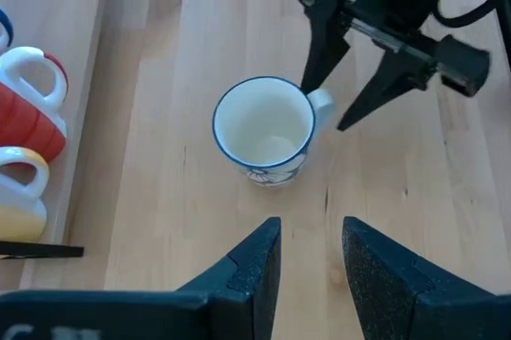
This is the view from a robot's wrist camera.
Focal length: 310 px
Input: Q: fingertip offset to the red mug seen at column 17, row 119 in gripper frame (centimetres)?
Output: 23.3 centimetres left; 1.1 centimetres up; 15.9 centimetres forward
